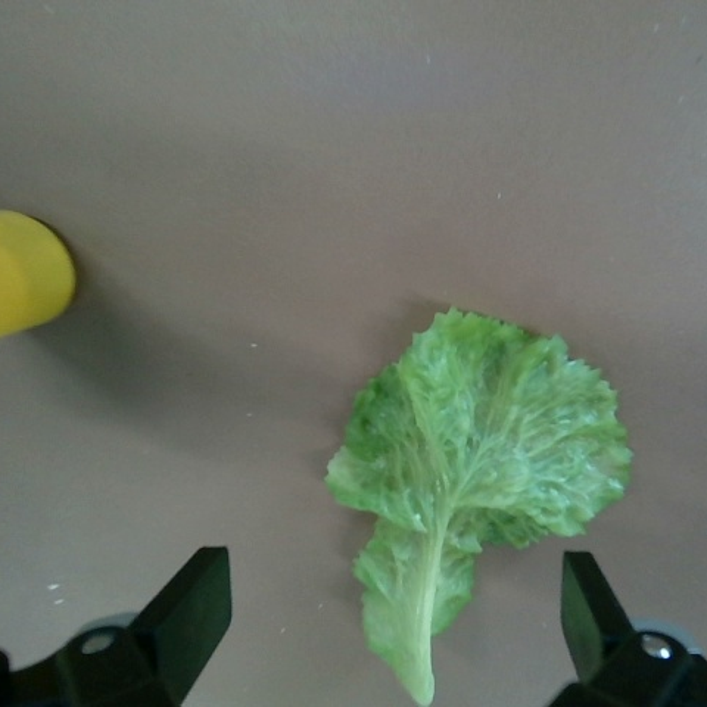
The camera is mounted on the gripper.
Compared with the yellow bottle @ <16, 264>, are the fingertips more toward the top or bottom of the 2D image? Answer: Bottom
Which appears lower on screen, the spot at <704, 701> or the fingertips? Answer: The spot at <704, 701>
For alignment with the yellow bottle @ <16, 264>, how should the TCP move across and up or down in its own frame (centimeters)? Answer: Left 14 cm, up 9 cm
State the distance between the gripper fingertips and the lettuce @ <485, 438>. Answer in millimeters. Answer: About 76 mm
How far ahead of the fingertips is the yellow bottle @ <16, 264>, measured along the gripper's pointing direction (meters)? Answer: About 0.05 m
